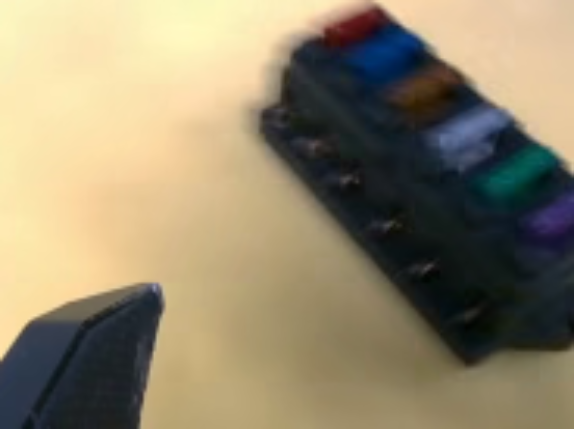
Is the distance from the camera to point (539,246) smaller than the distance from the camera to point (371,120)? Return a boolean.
True
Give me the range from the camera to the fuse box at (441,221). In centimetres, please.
Around 14.1 cm.
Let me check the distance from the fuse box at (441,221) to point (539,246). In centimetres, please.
Around 2.3 cm.
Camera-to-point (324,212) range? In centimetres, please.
Around 17.1 cm.
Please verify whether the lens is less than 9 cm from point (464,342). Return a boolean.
False
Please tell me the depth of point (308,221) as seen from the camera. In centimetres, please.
Around 16.9 cm.
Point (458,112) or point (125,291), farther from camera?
Point (458,112).
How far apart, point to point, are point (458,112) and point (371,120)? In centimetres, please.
Around 2.2 cm.
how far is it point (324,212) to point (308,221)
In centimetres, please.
Around 0.6 cm.
